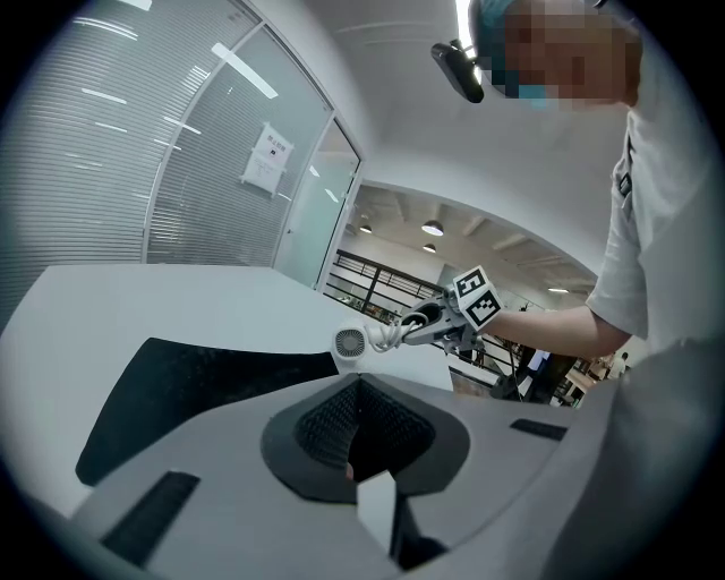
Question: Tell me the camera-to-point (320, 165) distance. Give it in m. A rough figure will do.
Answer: 1.6 m.

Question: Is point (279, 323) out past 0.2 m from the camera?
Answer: Yes.

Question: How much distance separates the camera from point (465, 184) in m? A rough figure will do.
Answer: 1.8 m.

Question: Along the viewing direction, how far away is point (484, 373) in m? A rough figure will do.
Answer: 1.7 m.

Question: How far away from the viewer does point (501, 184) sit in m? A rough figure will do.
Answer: 1.6 m.

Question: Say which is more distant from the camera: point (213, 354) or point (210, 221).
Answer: Point (210, 221).

